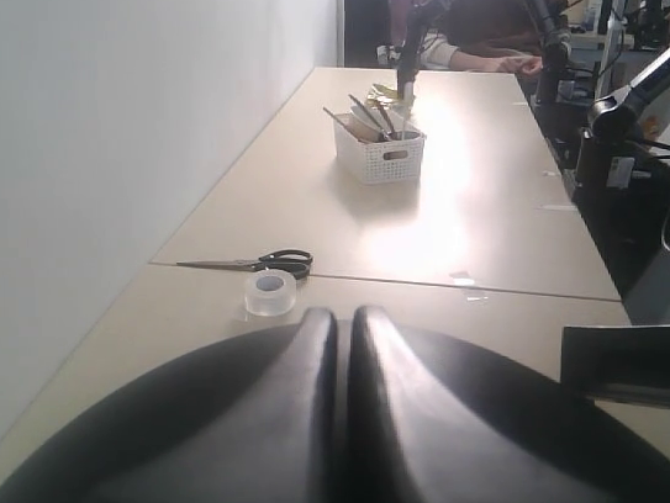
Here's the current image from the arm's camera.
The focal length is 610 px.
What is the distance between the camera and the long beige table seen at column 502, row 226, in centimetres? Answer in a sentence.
The camera is 90.8 centimetres from the long beige table seen at column 502, row 226.
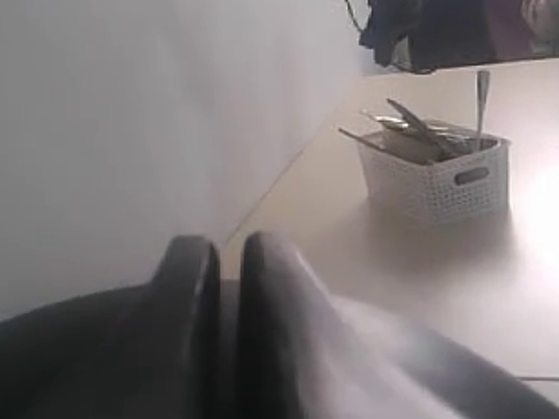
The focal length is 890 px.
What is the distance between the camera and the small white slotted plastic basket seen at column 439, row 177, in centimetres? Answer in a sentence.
The camera is 103.5 centimetres from the small white slotted plastic basket seen at column 439, row 177.
